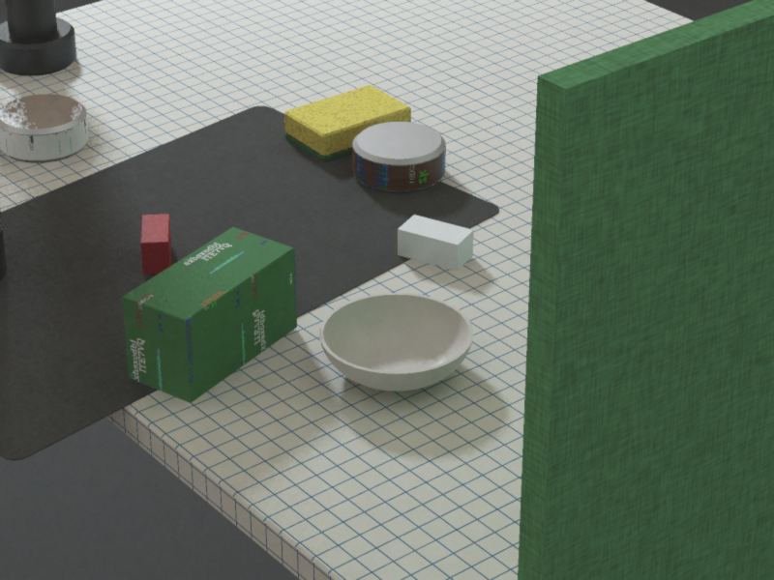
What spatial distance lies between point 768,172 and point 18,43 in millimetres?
1096

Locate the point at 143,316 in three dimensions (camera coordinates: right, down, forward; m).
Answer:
(-0.182, 0.020, 1.475)

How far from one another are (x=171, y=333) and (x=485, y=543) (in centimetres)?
29.4

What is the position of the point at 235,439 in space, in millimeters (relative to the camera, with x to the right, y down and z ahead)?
(-111, 110, 1448)

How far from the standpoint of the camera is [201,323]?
4.814 ft

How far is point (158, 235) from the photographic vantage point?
1650mm

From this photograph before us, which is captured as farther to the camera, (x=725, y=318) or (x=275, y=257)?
(x=275, y=257)

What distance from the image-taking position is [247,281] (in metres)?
1.502

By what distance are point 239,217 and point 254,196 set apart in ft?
0.132

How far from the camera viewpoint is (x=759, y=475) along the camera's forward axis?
1.197m

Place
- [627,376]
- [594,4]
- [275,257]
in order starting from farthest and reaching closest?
[594,4], [275,257], [627,376]

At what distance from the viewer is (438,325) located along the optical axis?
155.1 centimetres

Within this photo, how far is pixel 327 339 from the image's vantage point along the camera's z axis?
4.988ft

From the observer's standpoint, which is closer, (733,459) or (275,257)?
(733,459)

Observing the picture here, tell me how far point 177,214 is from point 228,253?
0.225m

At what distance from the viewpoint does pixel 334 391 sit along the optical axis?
150.4 cm

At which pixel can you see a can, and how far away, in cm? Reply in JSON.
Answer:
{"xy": [43, 128], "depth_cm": 182.1}

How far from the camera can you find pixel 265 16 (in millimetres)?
2138
